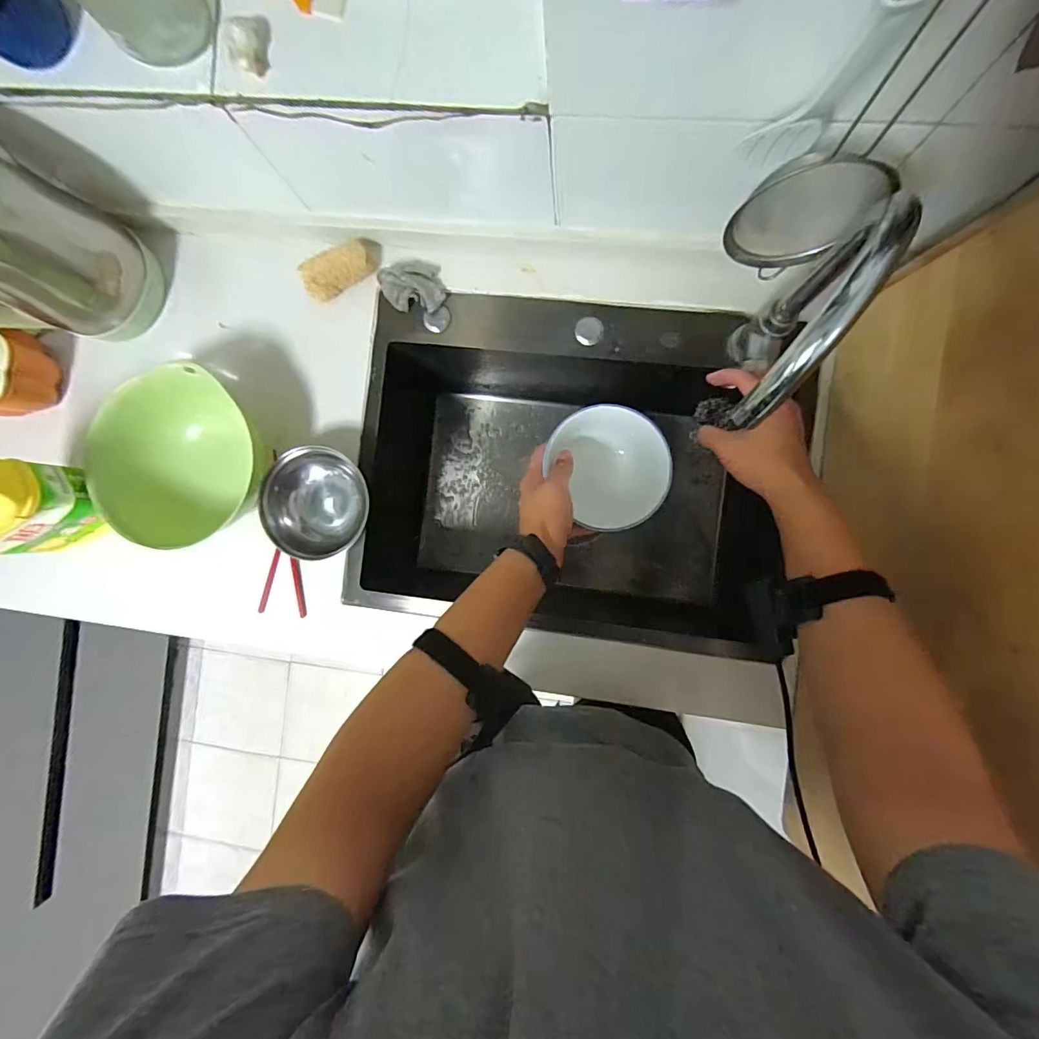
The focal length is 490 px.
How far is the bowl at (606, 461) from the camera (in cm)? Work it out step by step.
Edge pixels: (541, 468), (673, 468)
True span ~ 14.4 cm
Span in the image = 673 - 541 = 132 px
Depth = focal length * true span / span in the image = 490 * 14.4 / 132 = 53.5 cm
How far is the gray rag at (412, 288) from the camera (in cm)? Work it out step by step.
Edge pixels: (379, 288), (447, 289)
True span ~ 9.1 cm
Span in the image = sqrt((447 - 379)**2 + (289 - 288)**2) = 68 px
Depth = focal length * true span / span in the image = 490 * 9.1 / 68 = 65.6 cm
